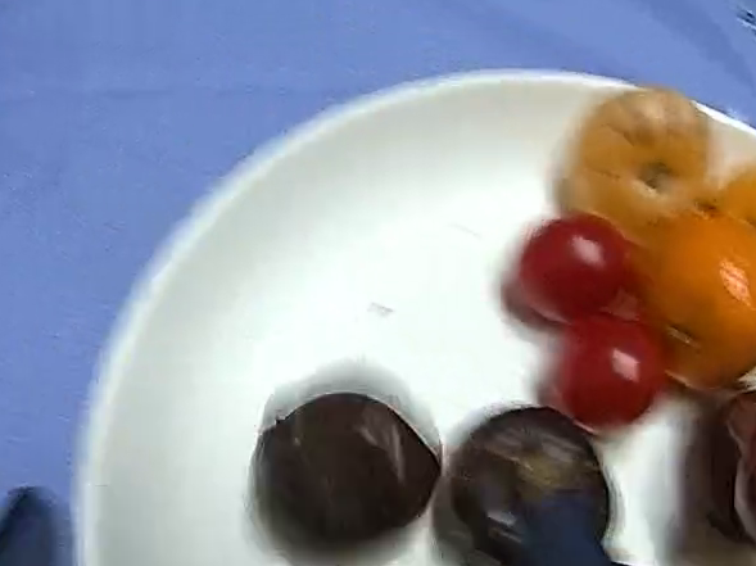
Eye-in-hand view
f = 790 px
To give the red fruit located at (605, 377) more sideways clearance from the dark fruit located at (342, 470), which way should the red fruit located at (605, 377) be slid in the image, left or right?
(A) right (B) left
A
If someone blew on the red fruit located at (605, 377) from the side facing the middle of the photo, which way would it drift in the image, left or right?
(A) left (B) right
B
